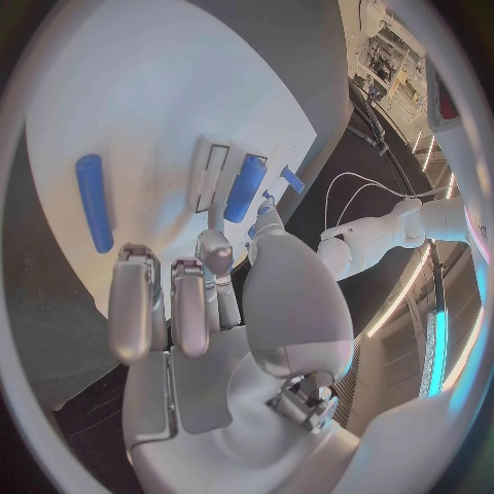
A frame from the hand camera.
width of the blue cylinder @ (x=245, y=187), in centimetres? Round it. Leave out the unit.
2
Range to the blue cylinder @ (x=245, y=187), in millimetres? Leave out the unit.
131
